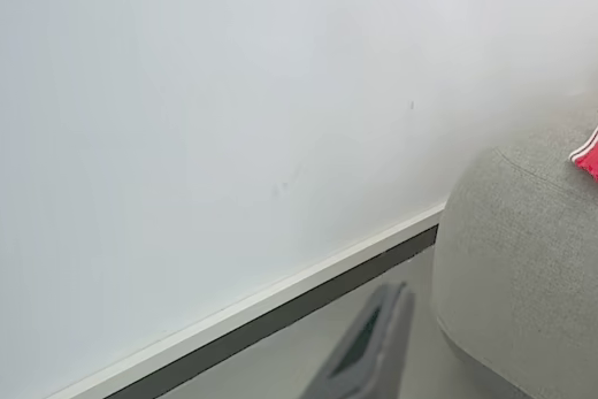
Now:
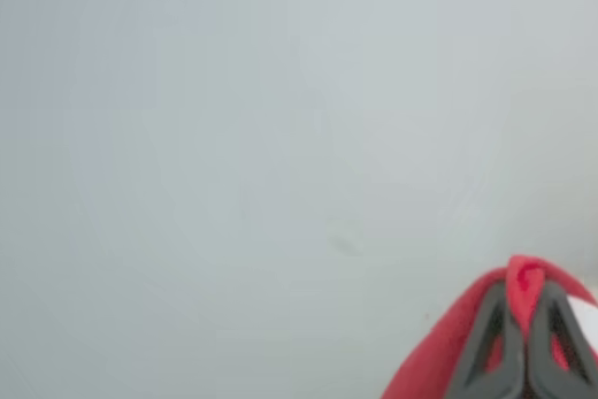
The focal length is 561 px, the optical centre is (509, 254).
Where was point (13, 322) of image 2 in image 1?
out of view
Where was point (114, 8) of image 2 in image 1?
out of view
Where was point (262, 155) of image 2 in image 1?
out of view
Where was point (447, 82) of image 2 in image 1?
out of view
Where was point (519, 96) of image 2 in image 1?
out of view
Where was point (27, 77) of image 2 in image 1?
out of view
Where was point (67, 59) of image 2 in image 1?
out of view
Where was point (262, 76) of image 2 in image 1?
out of view
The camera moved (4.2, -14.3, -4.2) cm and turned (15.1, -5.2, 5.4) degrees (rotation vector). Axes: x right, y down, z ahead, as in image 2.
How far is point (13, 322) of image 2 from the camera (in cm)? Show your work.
In image 1: out of view, so can't triangulate
Estimated depth ≈ 42.5 cm
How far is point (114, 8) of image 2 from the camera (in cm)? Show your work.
In image 1: out of view, so can't triangulate
Estimated depth ≈ 43.0 cm
